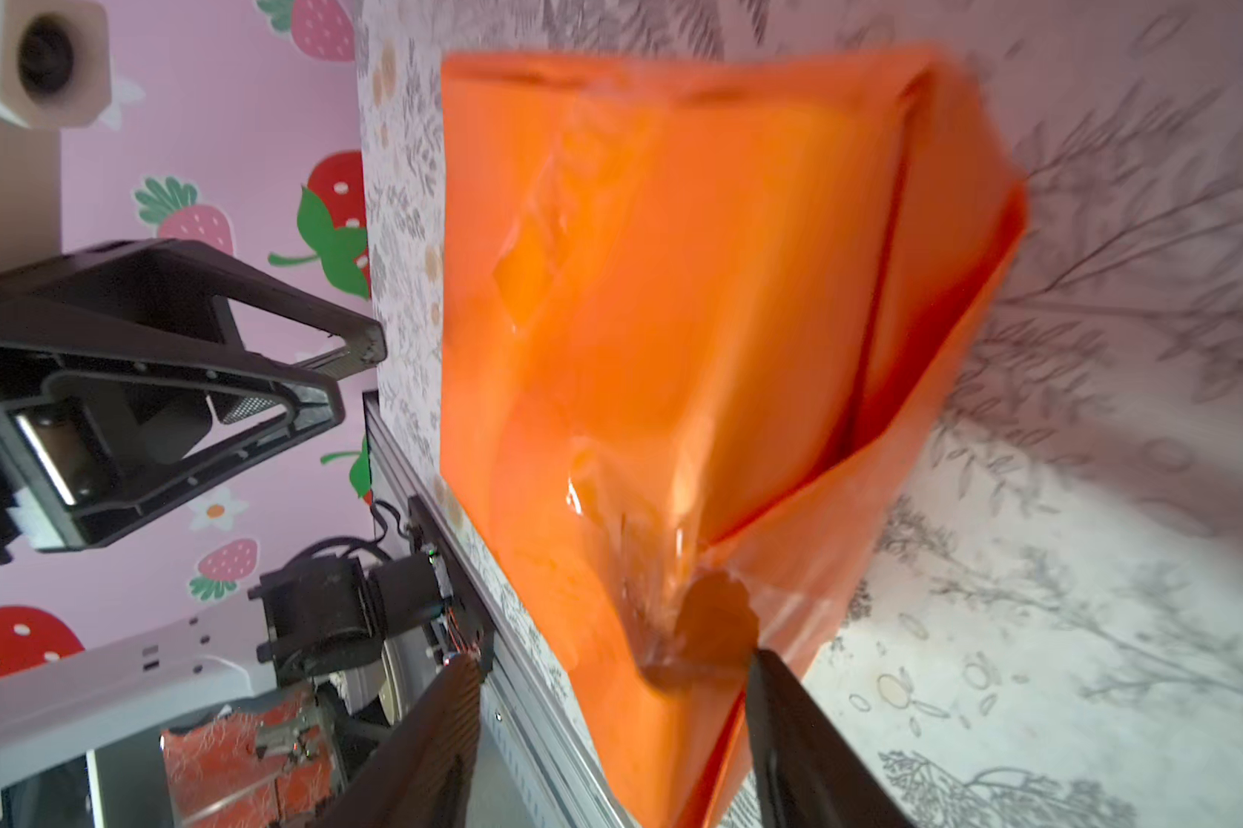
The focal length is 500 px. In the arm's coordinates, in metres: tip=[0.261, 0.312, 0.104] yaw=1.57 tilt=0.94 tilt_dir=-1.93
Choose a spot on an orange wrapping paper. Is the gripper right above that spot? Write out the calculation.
Orange wrapping paper: pixel (732, 242)
Spot straight below the gripper: (858, 547)
Error right in the image: about 0.019 m, ignoring height (the point only appears left of the landing spot because of the viewpoint)
Error up in the image: about 0.075 m
Image right, in the arm's axes = (cos(yaw), sin(yaw)) = (cos(1.57), sin(1.57)) = (0.001, 1.000)
Image up, in the arm's axes = (-sin(yaw), cos(yaw)) = (-1.000, 0.001)
Move = error right * image right + error up * image up = 0.019 * (0.001, 1.000) + 0.075 * (-1.000, 0.001) = (-0.075, 0.019) m
Goal = tip + move = (0.261, 0.312) + (-0.075, 0.019) = (0.186, 0.331) m
Length of the move = sqrt((-0.075)^2 + 0.019^2) = 0.077 m
Lined up (within 0.02 m)? 0.077 >= 0.02, so no
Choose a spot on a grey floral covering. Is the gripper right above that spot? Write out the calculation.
Grey floral covering: pixel (1073, 674)
Spot straight below the gripper: (858, 547)
Error right in the image: about 0.050 m
Error up in the image: about -0.011 m
Image right, in the arm's axes = (cos(yaw), sin(yaw)) = (cos(1.57), sin(1.57)) = (0.001, 1.000)
Image up, in the arm's axes = (-sin(yaw), cos(yaw)) = (-1.000, 0.001)
Move = error right * image right + error up * image up = 0.050 * (0.001, 1.000) + (-0.011) * (-1.000, 0.001) = (0.011, 0.050) m
Goal = tip + move = (0.261, 0.312) + (0.011, 0.050) = (0.272, 0.362) m
Length of the move = sqrt(0.011^2 + 0.050^2) = 0.051 m
Lined up (within 0.02 m)? 0.051 >= 0.02, so no
